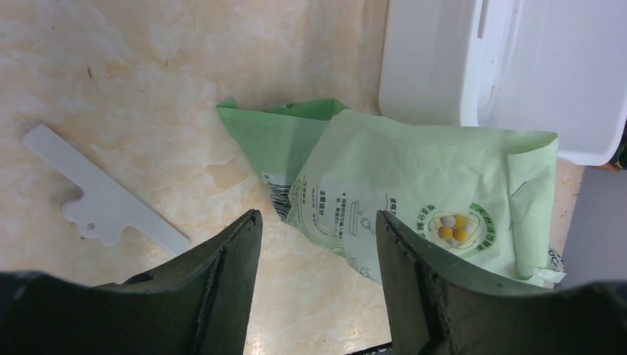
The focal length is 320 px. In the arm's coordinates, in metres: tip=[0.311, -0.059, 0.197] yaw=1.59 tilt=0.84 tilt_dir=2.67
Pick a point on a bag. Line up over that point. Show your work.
Bag: at (414, 200)
Where the gripper would land: (229, 171)
Gap right in the image ≈ 0.072 m
Gap up in the image ≈ -0.001 m
Image right, in the arm's axes = (cos(yaw), sin(yaw)) = (cos(1.59), sin(1.59)) = (-0.019, 1.000)
Image up, in the arm's axes = (-sin(yaw), cos(yaw)) = (-1.000, -0.019)
Move = gap right × image right + gap up × image up = 0.072 × (-0.019, 1.000) + (-0.001) × (-1.000, -0.019) = (0.000, 0.072) m
New position = tip + move = (0.311, -0.059) + (0.000, 0.072) = (0.311, 0.013) m
Length of the move = √(0.000² + 0.072²) = 0.072 m
Lined up before moving (within 0.02 m)? 0.072 ≥ 0.02, so no
